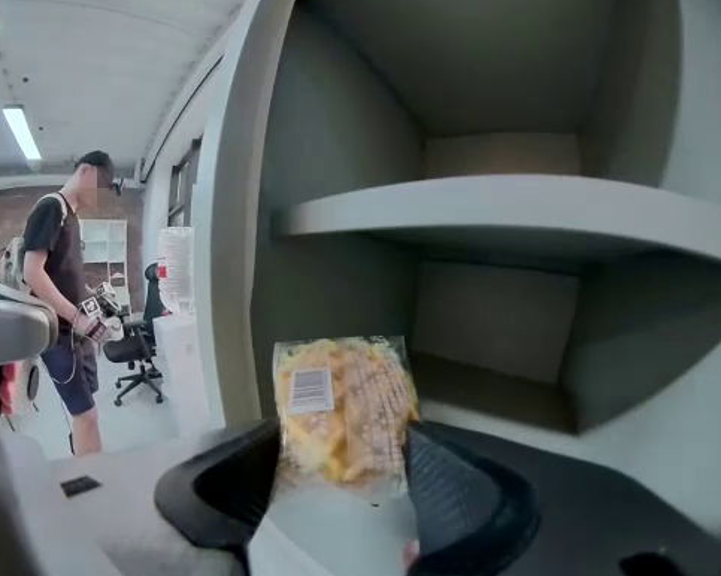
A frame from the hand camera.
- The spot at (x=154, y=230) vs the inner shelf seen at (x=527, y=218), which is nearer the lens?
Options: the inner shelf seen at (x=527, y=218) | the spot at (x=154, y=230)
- the inner shelf seen at (x=527, y=218)
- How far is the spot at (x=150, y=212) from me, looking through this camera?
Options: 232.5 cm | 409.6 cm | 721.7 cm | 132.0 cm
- 232.5 cm
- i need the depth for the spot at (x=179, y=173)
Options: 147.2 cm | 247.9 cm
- 247.9 cm
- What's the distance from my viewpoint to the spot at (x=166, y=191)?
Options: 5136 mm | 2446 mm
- 2446 mm
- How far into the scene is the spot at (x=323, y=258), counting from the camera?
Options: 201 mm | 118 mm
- 201 mm
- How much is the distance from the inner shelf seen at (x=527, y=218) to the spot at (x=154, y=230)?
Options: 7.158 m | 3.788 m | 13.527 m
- 3.788 m
